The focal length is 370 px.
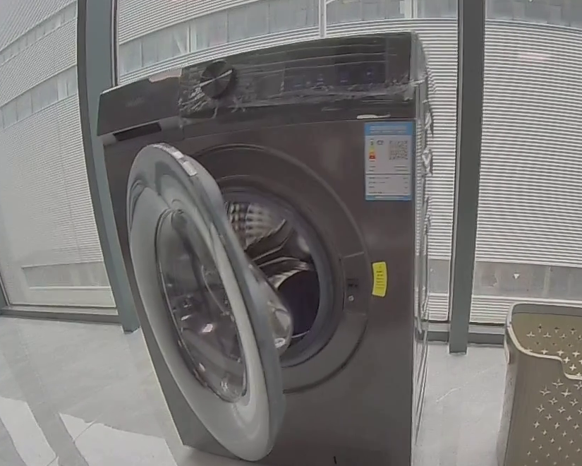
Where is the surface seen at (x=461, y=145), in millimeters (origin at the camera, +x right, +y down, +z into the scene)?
(485, -279, 1023)

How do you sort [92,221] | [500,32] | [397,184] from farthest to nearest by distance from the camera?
[92,221]
[500,32]
[397,184]

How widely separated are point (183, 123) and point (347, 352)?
1.552ft

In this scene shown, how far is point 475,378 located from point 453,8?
4.016 ft

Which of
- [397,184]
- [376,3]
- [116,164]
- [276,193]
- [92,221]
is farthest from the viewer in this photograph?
[92,221]

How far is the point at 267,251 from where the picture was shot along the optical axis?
2.137 feet

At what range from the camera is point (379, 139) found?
1.674 feet

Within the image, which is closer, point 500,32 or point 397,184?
point 397,184

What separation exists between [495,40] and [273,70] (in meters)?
0.85

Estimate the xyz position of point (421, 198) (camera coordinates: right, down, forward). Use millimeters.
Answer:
(193, -58, 540)

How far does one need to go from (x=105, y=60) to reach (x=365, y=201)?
5.180ft

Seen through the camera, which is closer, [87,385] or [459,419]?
[459,419]

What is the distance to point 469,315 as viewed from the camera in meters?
1.10

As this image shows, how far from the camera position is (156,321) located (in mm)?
761

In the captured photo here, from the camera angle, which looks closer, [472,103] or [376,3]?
[472,103]

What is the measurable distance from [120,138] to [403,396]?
700mm

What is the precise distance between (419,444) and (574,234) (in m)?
0.89

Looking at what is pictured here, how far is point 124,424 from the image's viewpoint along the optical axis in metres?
1.01

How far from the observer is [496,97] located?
1029mm

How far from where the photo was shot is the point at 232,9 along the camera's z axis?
137.3cm

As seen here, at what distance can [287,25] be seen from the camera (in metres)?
1.30

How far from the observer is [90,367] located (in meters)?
1.42

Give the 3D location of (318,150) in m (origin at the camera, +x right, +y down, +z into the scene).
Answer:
(0.037, -0.122, 0.550)
